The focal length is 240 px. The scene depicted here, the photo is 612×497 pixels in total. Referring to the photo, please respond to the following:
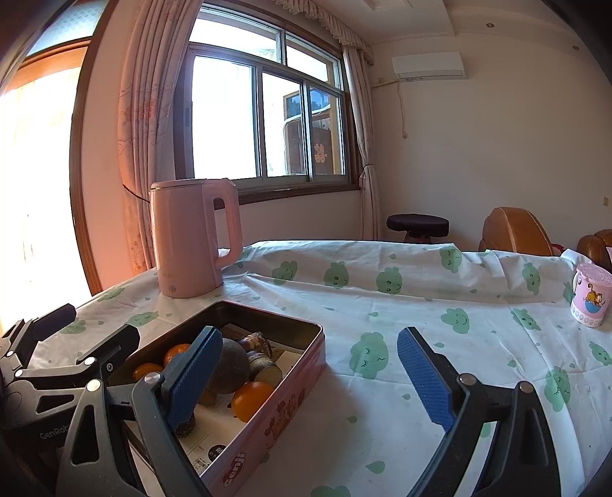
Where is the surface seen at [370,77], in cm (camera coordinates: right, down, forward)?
(71.2, -214.6, 200.3)

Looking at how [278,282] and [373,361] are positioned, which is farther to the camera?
[278,282]

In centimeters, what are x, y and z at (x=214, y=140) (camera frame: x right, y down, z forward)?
(-54.6, -71.5, 115.5)

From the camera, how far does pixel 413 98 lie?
186.2 centimetres

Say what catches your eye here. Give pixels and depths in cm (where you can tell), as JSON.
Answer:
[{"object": "pink cartoon mug", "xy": [591, 298]}, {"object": "dark stool", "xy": [417, 226], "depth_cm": 182.5}, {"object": "tin", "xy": [283, 413], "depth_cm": 15.4}]

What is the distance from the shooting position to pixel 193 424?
0.146m

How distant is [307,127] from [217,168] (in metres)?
0.886

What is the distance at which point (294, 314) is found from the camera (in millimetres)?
327

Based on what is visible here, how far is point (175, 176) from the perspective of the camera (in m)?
0.946

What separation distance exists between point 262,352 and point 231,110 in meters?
1.493

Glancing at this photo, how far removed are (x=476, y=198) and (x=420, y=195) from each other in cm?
61.8

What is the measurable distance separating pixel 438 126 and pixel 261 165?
184.8 centimetres

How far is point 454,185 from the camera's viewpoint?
193.8cm

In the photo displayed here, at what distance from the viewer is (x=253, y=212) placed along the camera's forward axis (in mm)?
1357

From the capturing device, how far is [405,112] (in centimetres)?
197.5

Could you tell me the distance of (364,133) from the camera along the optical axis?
6.535 ft

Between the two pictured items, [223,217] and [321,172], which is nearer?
[223,217]

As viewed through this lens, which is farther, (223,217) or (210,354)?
(223,217)
